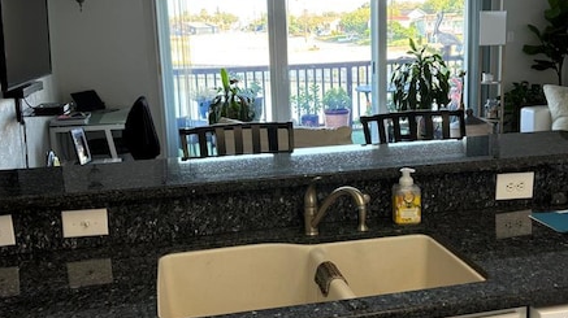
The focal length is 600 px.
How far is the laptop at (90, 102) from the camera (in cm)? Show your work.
Endpoints: (72, 102), (105, 102)
Physical size ≈ 29.4 cm
Size in the image = 105 − 72 = 33 px
Depth = focal length × physical size / size in the image = 600 × 29.4 / 33 = 534.5 cm
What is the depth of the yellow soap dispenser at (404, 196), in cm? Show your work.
Endpoints: (406, 167), (407, 225)
Physical size ≈ 16.4 cm
Size in the image = √((407 − 406)² + (225 − 167)²) = 58 px
Depth = focal length × physical size / size in the image = 600 × 16.4 / 58 = 169.7 cm
